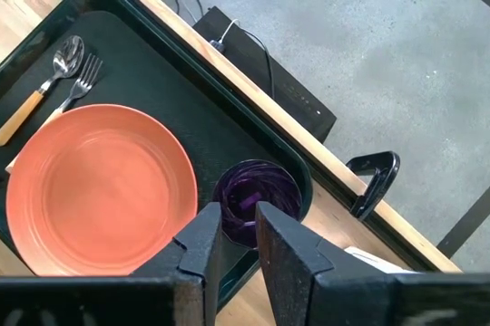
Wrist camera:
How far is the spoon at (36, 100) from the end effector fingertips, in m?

about 0.417 m

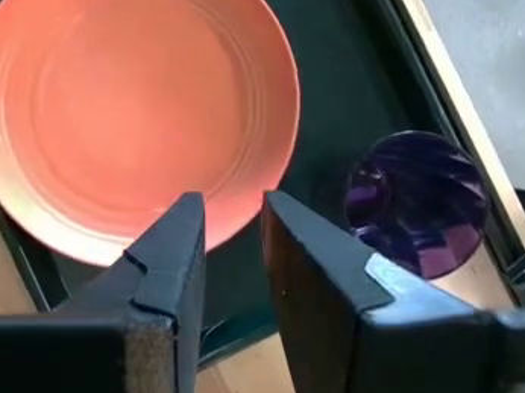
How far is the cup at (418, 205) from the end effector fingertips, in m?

about 0.320 m

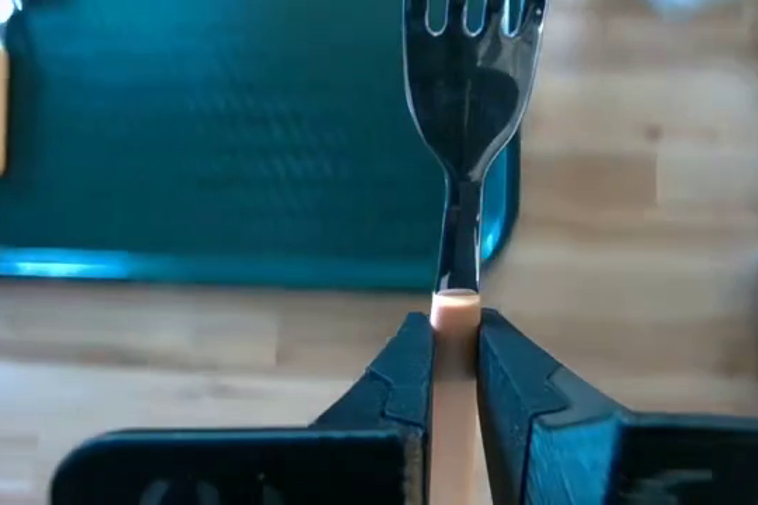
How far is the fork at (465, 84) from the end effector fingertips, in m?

about 0.056 m

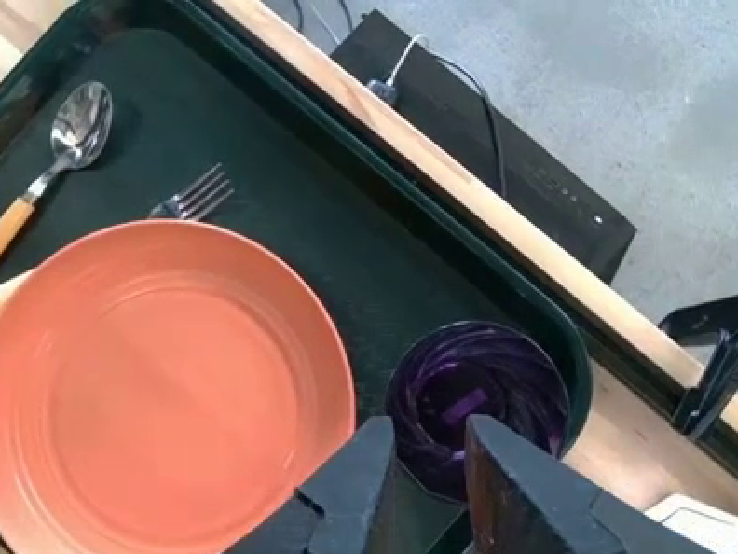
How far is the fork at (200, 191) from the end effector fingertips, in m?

about 0.363 m

